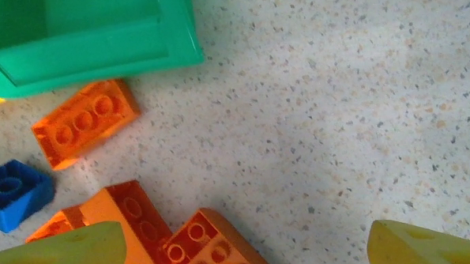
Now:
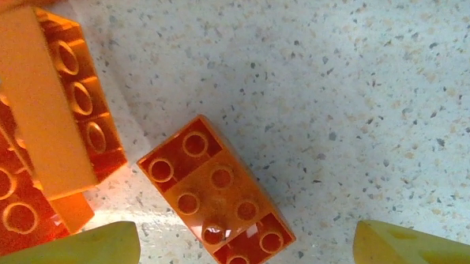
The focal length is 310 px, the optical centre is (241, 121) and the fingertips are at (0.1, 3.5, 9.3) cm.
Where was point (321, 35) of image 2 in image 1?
[285, 132]
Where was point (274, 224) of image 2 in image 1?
out of view
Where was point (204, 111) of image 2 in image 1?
[209, 202]
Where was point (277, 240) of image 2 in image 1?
out of view
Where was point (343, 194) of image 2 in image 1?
[331, 259]
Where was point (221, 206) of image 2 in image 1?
out of view
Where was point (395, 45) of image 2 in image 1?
[347, 129]
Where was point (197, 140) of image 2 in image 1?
[198, 228]
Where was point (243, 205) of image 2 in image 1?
out of view
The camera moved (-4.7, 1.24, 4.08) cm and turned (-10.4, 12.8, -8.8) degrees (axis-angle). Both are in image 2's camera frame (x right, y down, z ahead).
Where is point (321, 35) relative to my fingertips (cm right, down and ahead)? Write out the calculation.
In image 1: (285, 132)
Lens distortion: small
With the camera's turn undone = (285, 132) rotated by (10.4, -12.8, 8.8) degrees = (218, 77)
Disparity in x = 218 − 321 = -103 px
Pixels from centre = 218 − 241 = -23 px
Depth = (focal length × move right − pixels from centre × move ahead) ÷ disparity = (310 × (-4.7) − (-23) × 4.08) ÷ (-103) = (-1457 − (-93.84)) ÷ (-103) = -1363.16 ÷ (-103) = 13.2 cm
Right of the camera = (x − centre x) × depth ÷ focal length = (321 − 241) × 13.2 ÷ 310 = 3.4 cm
Down from the camera = (y − centre y) × depth ÷ focal length = (35 − 121) × 13.2 ÷ 310 = -3.7 cm
Offset = (right, down, depth) − fingertips = (3.4, -3.7, 13.2) − (0.1, 3.5, 9.3) = (3.3, -7.2, 3.9) cm
Is that point where the fingertips would close? no
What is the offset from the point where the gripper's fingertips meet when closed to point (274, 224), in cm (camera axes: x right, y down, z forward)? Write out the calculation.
In image 1: out of view, so can't triangulate
Estimated depth ≈ 12.4 cm
Right of the camera = (x − centre x) × depth ÷ focal length = (274 − 241) × 12.4 ÷ 310 = 1.3 cm
Down from the camera = (y − centre y) × depth ÷ focal length = (224 − 121) × 12.4 ÷ 310 = 4.1 cm
Offset = (right, down, depth) − fingertips = (1.3, 4.1, 12.4) − (0.1, 3.5, 9.3) = (1.2, 0.6, 3.1) cm
Is that point where the fingertips would close? no
